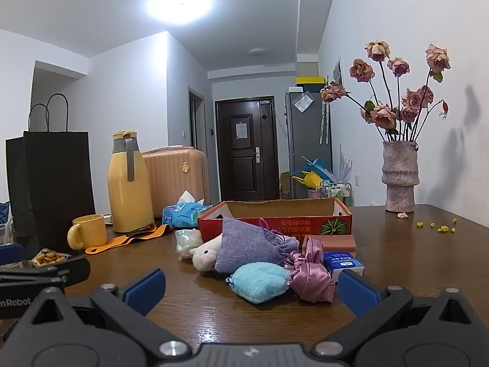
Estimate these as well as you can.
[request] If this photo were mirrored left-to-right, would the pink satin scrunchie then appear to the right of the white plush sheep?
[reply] No.
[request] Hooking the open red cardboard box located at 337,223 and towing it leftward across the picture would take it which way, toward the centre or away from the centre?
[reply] Toward the centre.
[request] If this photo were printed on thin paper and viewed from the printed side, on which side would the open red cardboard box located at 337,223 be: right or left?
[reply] Right.
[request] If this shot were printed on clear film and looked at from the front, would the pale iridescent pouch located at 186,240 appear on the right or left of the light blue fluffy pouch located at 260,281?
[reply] Left.
